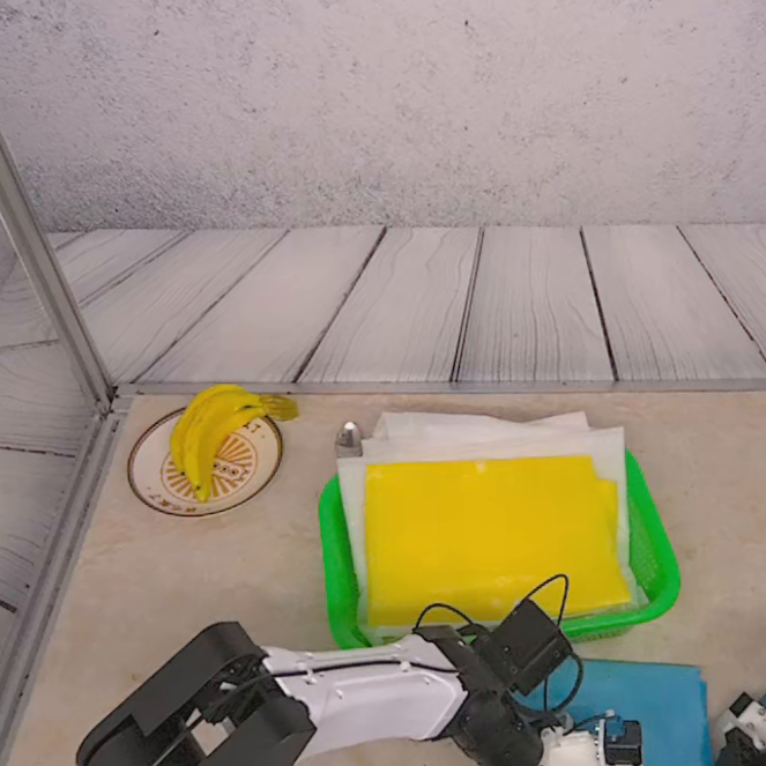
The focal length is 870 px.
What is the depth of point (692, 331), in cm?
120.6
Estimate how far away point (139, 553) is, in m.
1.07
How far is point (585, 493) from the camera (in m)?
1.00
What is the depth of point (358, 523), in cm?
97.0
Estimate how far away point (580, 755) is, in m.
0.75
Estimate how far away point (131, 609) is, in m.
1.02
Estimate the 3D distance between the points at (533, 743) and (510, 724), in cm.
4.1
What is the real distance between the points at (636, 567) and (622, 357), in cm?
36.2
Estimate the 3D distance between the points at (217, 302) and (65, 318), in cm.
19.8
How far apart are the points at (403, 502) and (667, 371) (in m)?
0.48
